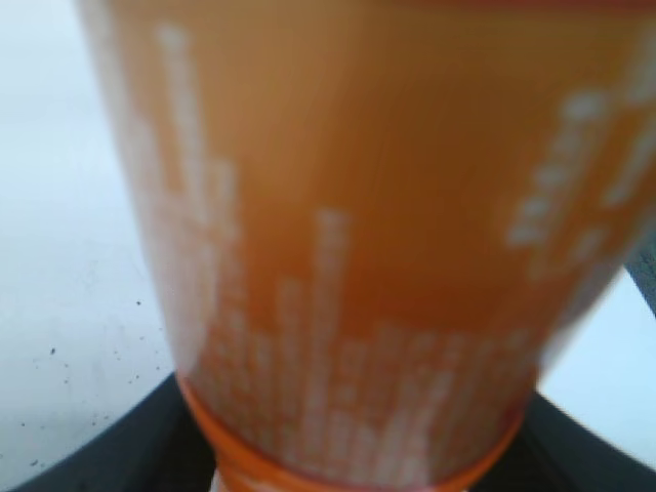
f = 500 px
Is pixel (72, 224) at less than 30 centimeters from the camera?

yep

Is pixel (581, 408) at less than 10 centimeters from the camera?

nope

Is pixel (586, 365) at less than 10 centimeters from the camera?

nope

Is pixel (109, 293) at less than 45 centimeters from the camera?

yep

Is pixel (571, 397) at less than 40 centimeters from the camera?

yep

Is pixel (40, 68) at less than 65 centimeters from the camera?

yep

